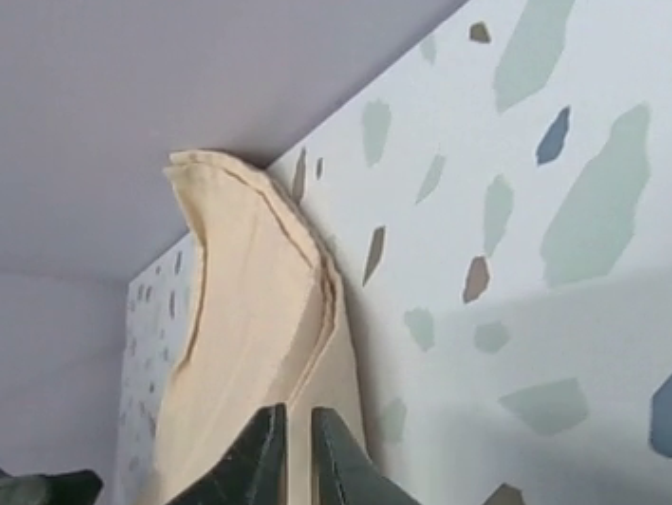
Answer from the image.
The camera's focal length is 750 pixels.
How much approach distance remains between the fingertips and the tan cloth at (264, 323)? I need it in millimeters.
The gripper's remaining advance to be level with the tan cloth at (264, 323) is 101 millimeters.

hand lined up w/ the tan cloth at (264, 323) to within 50 millimeters? Return a boolean.
false

